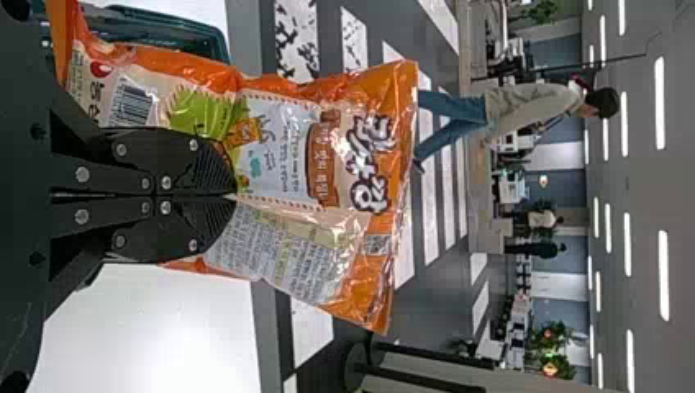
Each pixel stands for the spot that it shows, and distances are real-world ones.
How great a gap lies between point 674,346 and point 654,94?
3.505 m

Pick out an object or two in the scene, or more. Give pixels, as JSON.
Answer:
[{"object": "orange snack bag", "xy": [282, 151]}]

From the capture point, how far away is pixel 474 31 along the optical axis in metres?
6.713

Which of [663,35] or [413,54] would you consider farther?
[663,35]

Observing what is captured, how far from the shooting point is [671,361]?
4.746 m

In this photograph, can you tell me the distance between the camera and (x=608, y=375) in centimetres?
876.8

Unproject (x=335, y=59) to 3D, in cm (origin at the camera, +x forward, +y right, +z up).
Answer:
(242.3, -8.5, 92.5)

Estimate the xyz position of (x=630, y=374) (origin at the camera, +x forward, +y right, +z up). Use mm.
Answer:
(6729, 5396, -3435)

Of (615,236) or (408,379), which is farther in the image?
(615,236)

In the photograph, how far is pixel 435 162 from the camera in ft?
14.859

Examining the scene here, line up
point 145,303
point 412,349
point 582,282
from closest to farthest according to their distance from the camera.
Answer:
1. point 145,303
2. point 412,349
3. point 582,282

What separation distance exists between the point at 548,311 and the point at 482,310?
7.822 m

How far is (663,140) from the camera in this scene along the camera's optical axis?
479.3cm

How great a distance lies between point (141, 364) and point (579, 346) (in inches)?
568.42

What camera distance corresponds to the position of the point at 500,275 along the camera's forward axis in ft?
33.618

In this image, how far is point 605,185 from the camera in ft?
30.044

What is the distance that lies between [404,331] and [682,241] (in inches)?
145.94

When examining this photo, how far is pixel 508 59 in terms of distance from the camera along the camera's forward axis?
7.956 meters
